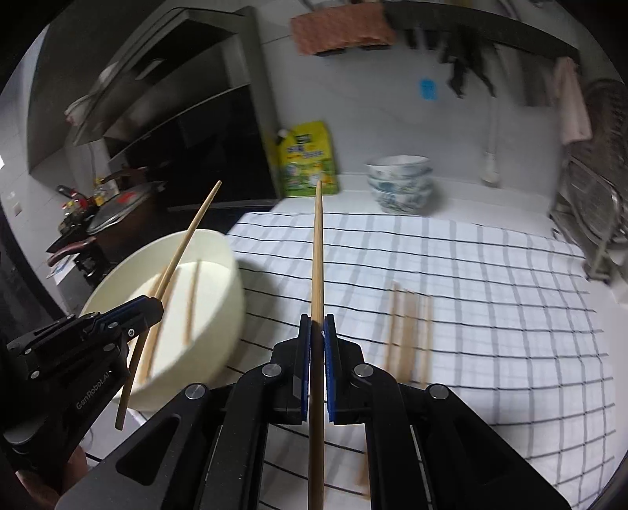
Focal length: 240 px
Seen from the camera, the point at 413,100 lies at a depth of 367 mm.
The range from the camera to the checked cloth seen at 491,314 is 234 mm.
Between the checked cloth seen at 491,314 and the point at 488,322, the distance is 14 mm.
Relative to the camera, the point at 154,92 sits at a depth of 436 mm.
In this image, the depth of the point at 189,274 is roughly 356 mm.
